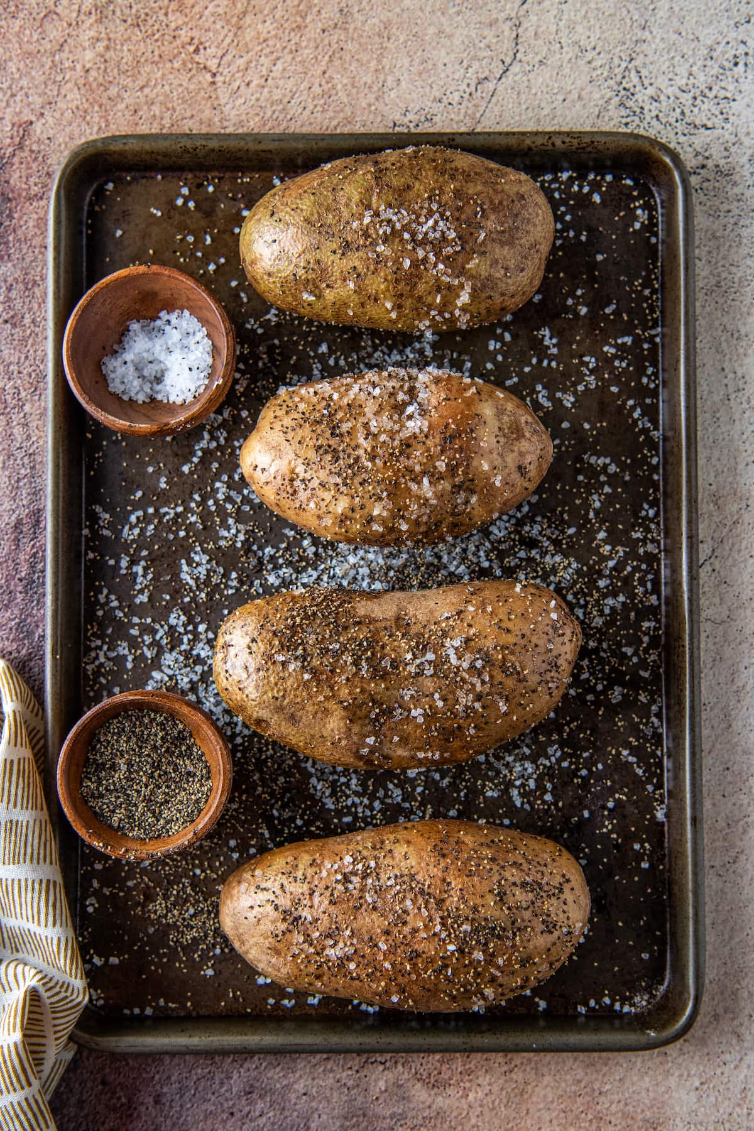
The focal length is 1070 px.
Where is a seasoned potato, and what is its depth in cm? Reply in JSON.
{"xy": [398, 670], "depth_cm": 36.4}
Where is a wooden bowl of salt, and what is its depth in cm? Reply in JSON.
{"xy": [149, 352], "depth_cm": 39.3}
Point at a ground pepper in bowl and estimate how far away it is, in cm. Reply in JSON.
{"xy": [145, 775], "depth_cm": 38.5}
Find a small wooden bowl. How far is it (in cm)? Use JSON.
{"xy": [76, 766], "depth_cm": 38.1}
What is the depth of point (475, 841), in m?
0.37
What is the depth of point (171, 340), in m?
0.39
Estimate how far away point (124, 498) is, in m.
0.40
